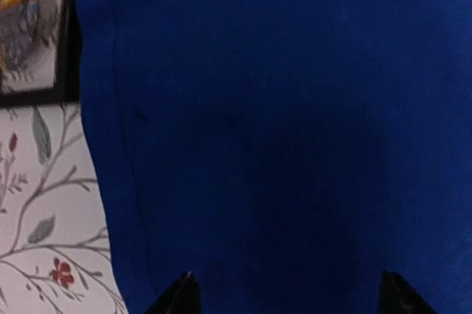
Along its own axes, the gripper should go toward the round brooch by 123 millimetres left and 76 millimetres up.
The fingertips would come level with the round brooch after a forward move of 64 millimetres.
